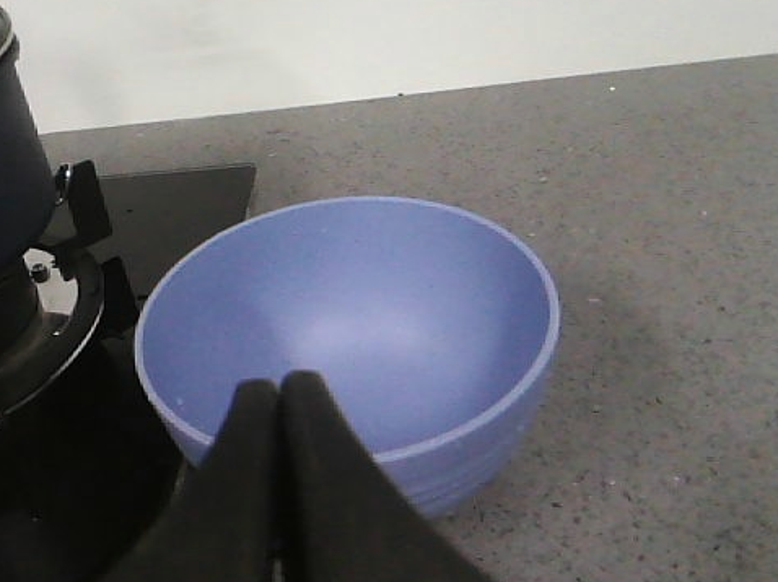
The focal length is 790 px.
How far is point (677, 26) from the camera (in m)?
0.603
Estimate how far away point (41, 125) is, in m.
0.657
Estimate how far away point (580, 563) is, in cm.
26.8
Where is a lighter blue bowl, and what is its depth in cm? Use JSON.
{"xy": [423, 309], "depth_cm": 34.9}
